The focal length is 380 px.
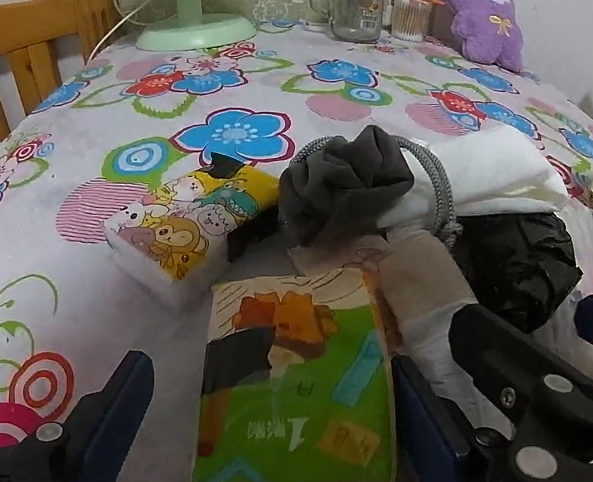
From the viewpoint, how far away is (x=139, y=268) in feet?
0.460

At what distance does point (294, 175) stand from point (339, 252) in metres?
0.037

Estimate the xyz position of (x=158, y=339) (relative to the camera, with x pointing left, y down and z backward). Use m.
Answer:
(0.053, 0.038, -0.136)

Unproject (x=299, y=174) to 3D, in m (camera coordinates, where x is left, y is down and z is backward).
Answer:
(-0.002, -0.027, -0.154)

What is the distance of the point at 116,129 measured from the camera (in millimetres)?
260

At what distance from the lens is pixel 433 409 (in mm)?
79

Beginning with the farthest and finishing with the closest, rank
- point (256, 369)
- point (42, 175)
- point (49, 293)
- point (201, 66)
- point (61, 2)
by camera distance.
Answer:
point (61, 2) → point (201, 66) → point (42, 175) → point (49, 293) → point (256, 369)

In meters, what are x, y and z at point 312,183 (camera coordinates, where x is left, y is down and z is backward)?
(-0.006, -0.022, -0.145)

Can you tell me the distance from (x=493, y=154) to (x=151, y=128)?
230mm

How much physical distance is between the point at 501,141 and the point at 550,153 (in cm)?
19.3

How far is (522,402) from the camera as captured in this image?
0.069 meters

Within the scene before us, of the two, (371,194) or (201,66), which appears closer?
(371,194)

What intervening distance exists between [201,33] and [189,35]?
0.051 feet

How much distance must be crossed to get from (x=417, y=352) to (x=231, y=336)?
6.0 cm

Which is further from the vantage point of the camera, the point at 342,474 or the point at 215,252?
the point at 215,252

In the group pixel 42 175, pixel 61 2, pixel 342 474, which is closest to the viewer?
pixel 342 474

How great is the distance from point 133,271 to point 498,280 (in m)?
0.146

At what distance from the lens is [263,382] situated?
0.321 ft

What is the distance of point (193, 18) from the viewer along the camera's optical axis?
452 millimetres

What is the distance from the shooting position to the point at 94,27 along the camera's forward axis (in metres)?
0.493

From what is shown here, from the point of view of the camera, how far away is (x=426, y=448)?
75 mm

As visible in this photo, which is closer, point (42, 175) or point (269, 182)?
point (269, 182)

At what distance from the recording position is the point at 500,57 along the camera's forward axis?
0.492 m
